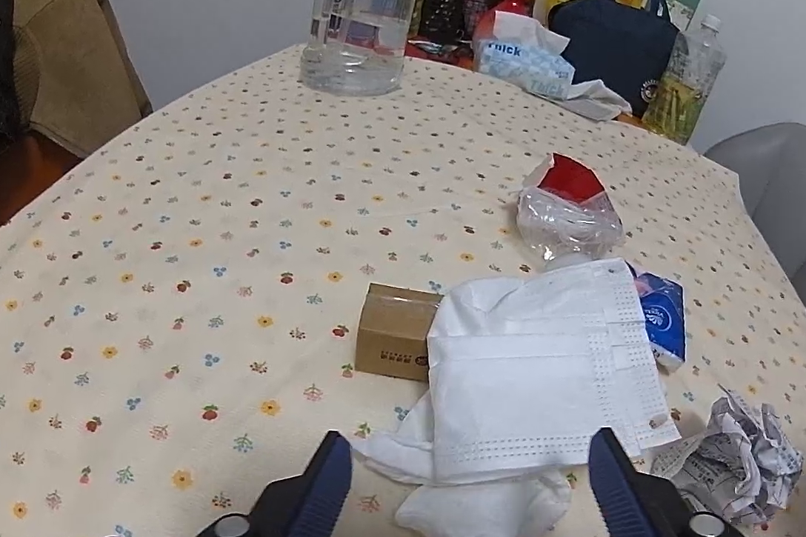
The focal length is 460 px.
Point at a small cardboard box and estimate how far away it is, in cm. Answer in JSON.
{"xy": [395, 317], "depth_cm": 18.7}
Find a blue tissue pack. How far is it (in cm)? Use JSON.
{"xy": [662, 304], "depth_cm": 25.3}
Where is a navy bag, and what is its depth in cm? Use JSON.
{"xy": [621, 46], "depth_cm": 61.7}
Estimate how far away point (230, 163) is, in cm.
29.1
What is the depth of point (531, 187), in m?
0.288
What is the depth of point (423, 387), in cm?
19.9
